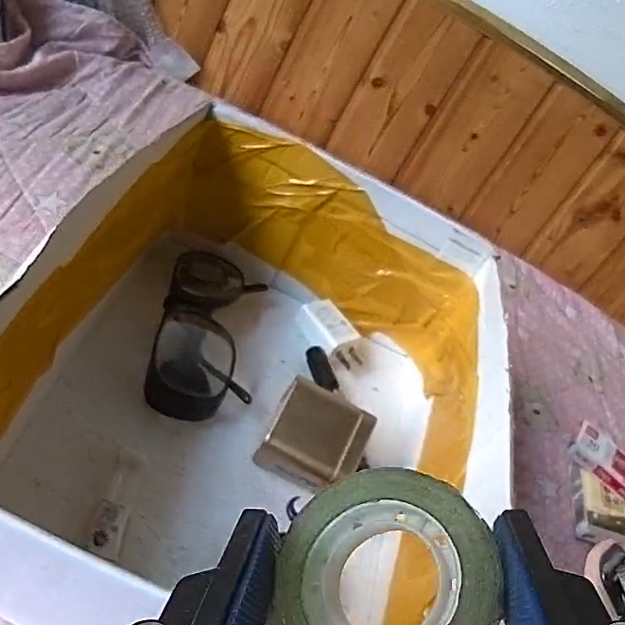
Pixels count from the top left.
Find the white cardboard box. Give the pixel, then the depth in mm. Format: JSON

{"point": [10, 542], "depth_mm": 145}

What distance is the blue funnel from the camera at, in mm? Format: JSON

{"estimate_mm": null}

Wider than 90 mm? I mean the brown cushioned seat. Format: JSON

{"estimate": null}

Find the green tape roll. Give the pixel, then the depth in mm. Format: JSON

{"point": [389, 584], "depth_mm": 318}

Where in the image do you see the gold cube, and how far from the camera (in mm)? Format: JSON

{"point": [318, 433], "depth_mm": 310}

